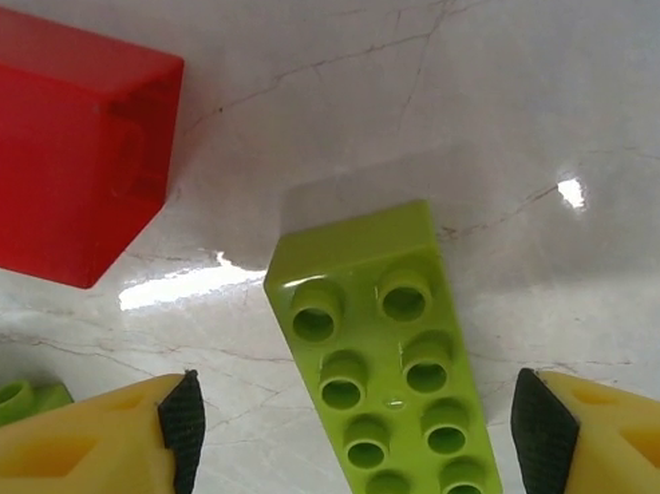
### To move the view from the red block near (40,139) over to the lime green brick near (382,374), should the frame pan right or left? Answer in JSON.
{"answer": "right"}

### If the red block near (40,139) and the lime green brick near (382,374) got mixed up and traded places, where would the red block near (40,139) sit relative to the lime green brick near (382,374) afterward, left or right? Answer in JSON.
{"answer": "right"}

